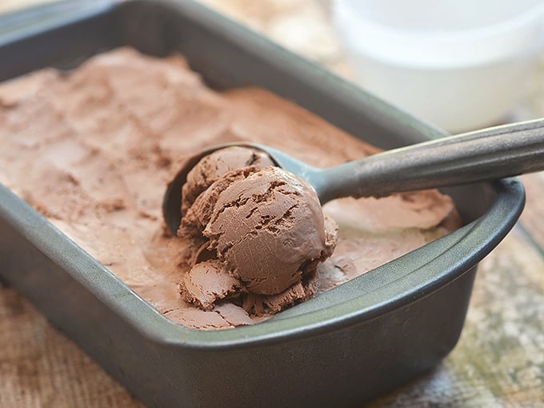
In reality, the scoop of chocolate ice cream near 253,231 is 59 mm wide.
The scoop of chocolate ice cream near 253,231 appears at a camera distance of 447 mm.
